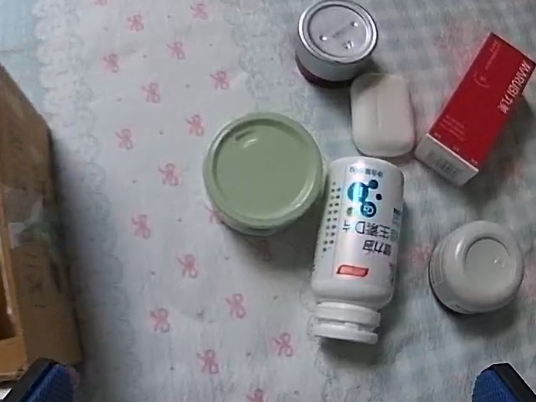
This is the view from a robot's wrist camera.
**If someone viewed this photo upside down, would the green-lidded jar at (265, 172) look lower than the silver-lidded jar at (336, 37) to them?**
No.

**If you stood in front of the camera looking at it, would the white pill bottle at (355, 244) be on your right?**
No.

